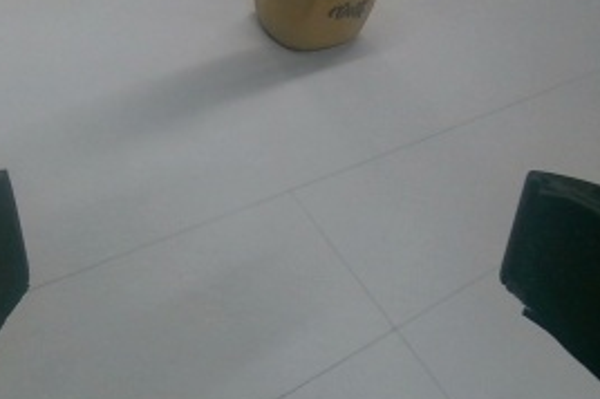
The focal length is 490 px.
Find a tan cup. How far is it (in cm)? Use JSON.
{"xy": [316, 3], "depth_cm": 31.6}
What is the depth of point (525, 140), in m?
0.333
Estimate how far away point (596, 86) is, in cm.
38.6
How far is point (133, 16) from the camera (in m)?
0.342
